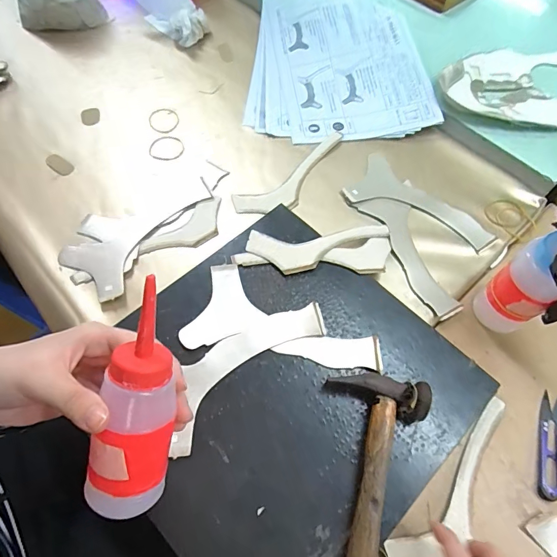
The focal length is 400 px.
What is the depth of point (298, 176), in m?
0.51
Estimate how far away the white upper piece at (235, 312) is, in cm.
40.5
